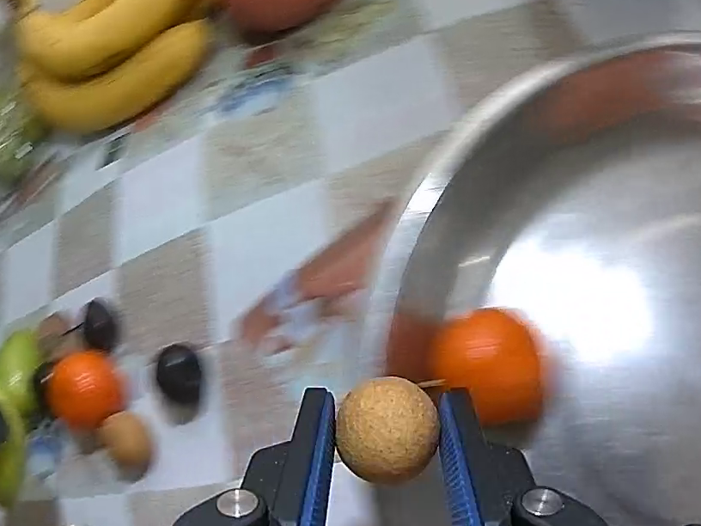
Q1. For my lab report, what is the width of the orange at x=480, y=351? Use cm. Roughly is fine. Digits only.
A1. 3

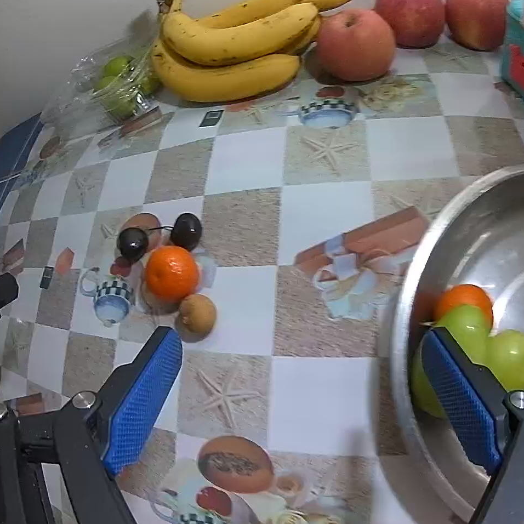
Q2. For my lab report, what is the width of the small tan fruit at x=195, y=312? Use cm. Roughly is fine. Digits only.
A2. 3

